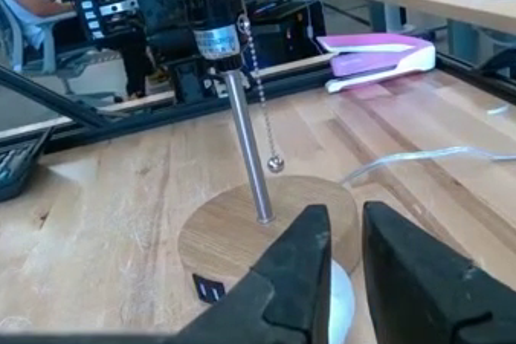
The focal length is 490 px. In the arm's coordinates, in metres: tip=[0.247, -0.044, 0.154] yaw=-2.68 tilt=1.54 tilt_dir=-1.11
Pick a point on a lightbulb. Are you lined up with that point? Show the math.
Lightbulb: pixel (341, 315)
Where the gripper would land if lowered straight down: below the picture
Gap right in the picture ≈ -0.012 m
Gap up in the picture ≈ 0.121 m
Picture right, in the arm's axes = (cos(yaw), sin(yaw)) = (cos(-2.68), sin(-2.68)) = (-0.895, -0.445)
Picture up, in the arm's axes = (-sin(yaw), cos(yaw)) = (0.445, -0.895)
Move = gap right · picture right + gap up · picture up = -0.012 · (-0.895, -0.445) + 0.121 · (0.445, -0.895) = (0.065, -0.103) m
Goal = tip + move = (0.247, -0.044) + (0.065, -0.103) = (0.312, -0.147) m
Length of the move = √(0.065² + (-0.103)²) = 0.122 m
Lined up (within 0.02 m)? 0.122 ≥ 0.02, so no
